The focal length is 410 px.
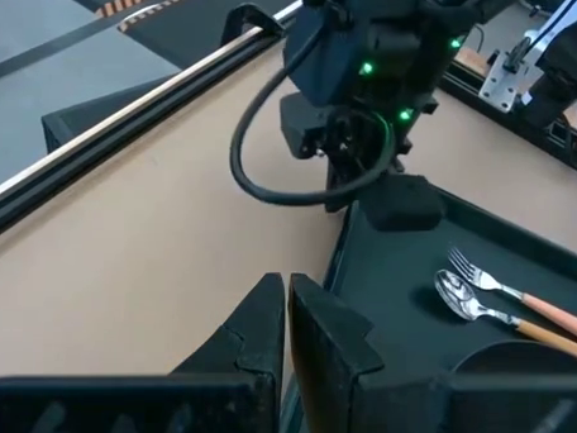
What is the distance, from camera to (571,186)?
0.601 m

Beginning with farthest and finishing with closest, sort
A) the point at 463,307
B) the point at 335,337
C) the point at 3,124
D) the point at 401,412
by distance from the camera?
the point at 3,124 → the point at 463,307 → the point at 335,337 → the point at 401,412

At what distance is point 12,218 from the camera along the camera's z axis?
0.326 m

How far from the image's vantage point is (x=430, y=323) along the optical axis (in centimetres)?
39.7

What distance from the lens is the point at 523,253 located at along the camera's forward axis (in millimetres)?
484

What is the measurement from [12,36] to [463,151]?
1.891 metres

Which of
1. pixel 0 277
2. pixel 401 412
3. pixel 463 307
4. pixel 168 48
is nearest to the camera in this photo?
pixel 401 412

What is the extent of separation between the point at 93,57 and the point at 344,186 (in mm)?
1759

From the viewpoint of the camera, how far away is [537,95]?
596 mm

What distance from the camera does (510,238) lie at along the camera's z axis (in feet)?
1.577

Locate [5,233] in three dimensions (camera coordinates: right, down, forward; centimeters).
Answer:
(-23.9, 1.4, 32.2)

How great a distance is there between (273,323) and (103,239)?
316 millimetres

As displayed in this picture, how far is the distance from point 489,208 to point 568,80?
0.206 meters

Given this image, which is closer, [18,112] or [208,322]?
[208,322]

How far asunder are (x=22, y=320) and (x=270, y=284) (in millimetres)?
283

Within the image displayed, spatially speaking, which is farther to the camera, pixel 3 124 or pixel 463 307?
pixel 3 124

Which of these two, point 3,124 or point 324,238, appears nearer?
point 324,238

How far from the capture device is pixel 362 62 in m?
0.255

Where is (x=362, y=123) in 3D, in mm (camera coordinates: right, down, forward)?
(56, -72, 326)

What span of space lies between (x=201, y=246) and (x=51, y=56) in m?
1.702

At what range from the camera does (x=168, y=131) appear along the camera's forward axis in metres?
0.439

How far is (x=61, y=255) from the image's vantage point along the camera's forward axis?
32.7cm

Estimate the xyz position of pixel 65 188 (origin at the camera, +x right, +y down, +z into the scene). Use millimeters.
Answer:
(-207, -27, 361)
